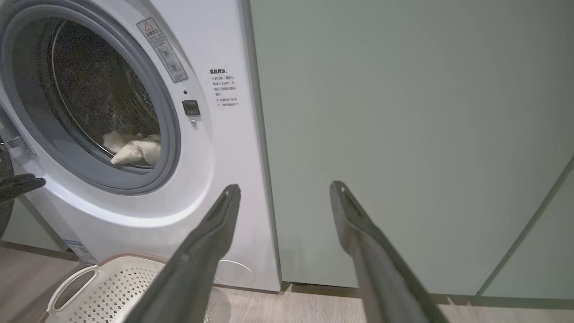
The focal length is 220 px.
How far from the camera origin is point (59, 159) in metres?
0.411

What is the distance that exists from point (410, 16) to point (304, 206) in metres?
0.279

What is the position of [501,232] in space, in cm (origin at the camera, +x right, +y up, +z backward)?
(35.3, -11.8, -34.1)

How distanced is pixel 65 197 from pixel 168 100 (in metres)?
0.369

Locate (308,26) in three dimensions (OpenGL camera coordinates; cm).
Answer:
(2.4, 14.1, -22.8)

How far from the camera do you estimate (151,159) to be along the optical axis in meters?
0.471

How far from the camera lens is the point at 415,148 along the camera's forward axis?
0.284 meters

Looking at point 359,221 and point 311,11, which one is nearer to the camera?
point 359,221

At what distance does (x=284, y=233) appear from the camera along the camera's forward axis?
397mm

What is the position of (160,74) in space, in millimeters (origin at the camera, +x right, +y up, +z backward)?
(-168, 116, -291)

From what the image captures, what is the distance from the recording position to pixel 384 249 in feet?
0.228

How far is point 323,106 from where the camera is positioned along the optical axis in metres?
0.269

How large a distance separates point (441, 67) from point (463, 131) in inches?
3.46

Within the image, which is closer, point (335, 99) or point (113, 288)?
point (335, 99)

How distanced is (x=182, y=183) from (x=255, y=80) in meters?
0.239

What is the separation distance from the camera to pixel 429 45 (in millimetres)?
224

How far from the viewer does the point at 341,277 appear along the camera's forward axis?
0.447 m

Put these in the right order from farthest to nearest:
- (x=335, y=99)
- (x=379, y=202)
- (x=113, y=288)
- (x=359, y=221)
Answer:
(x=113, y=288) → (x=379, y=202) → (x=335, y=99) → (x=359, y=221)

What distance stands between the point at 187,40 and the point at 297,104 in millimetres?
147

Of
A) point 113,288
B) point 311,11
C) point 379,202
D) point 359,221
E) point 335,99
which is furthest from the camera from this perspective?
point 113,288

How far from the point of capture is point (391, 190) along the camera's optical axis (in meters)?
0.322

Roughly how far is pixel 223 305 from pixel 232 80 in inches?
20.62
